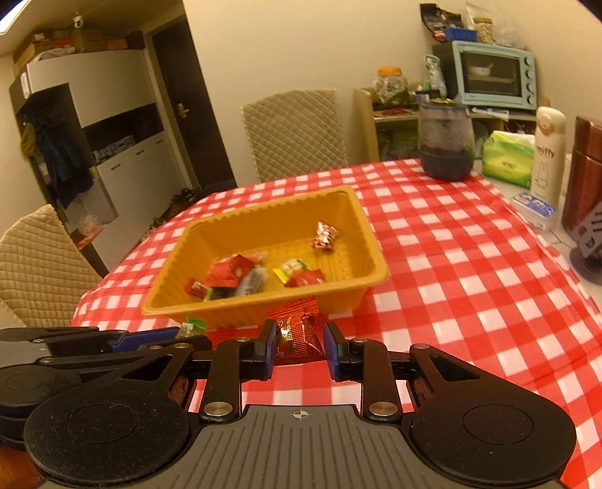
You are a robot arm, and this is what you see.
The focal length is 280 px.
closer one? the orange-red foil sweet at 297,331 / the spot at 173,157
orange-red foil sweet at 297,331
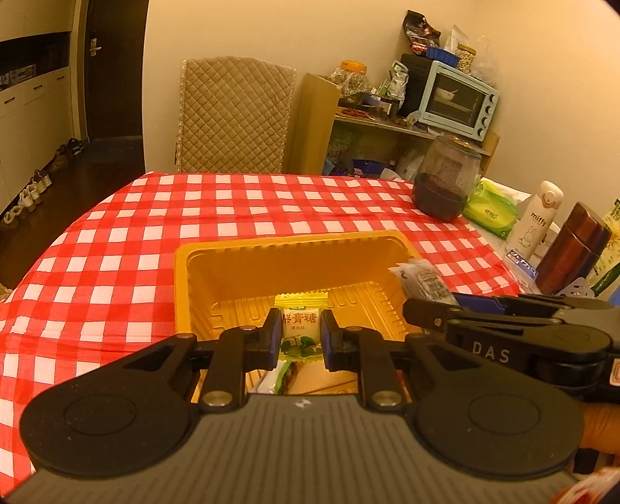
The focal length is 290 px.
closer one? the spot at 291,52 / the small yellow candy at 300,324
small yellow candy at 300,324
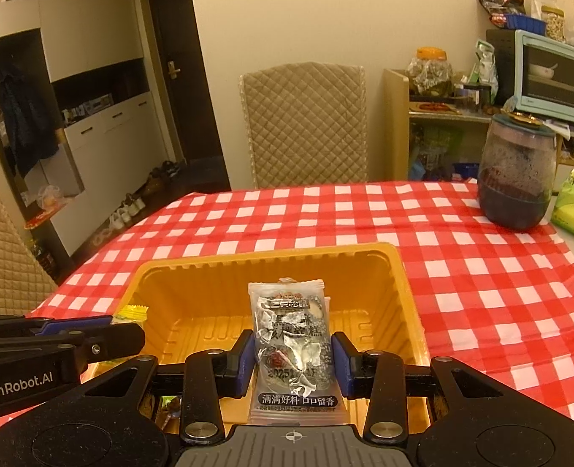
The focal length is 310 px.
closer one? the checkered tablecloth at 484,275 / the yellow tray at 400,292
yellow tray
